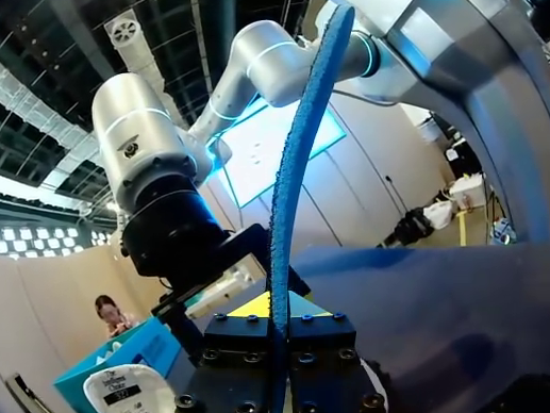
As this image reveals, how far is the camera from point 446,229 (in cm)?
167.2

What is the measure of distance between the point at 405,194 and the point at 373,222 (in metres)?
0.535

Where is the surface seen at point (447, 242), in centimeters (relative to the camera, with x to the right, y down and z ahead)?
(146.6, 30.6, 148.9)

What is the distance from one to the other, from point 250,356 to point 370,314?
0.977 ft

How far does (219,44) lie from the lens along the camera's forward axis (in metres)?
3.956

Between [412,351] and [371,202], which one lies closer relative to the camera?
[412,351]

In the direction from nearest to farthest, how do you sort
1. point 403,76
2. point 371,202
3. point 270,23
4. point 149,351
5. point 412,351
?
point 412,351, point 270,23, point 403,76, point 149,351, point 371,202

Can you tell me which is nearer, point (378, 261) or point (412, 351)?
point (412, 351)

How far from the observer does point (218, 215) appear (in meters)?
2.225

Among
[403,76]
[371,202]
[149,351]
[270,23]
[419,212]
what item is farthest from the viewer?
[371,202]

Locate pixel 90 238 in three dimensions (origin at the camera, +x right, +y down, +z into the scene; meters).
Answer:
(-5.253, 0.918, 4.770)

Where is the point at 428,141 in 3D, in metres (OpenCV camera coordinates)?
(1.893, -0.815, 2.233)

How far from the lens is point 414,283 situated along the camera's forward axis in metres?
0.283

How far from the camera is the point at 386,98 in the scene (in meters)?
0.478

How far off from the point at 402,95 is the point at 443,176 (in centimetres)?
259.1

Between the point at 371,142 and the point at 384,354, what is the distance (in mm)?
2469

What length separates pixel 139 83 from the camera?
0.212 metres

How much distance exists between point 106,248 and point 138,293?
28.50 inches

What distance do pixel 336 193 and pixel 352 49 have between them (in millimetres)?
1926

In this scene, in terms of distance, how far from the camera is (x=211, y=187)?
87.27 inches

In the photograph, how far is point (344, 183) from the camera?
7.405 feet

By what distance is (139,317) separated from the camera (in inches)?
81.56

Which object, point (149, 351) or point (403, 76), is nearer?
point (403, 76)
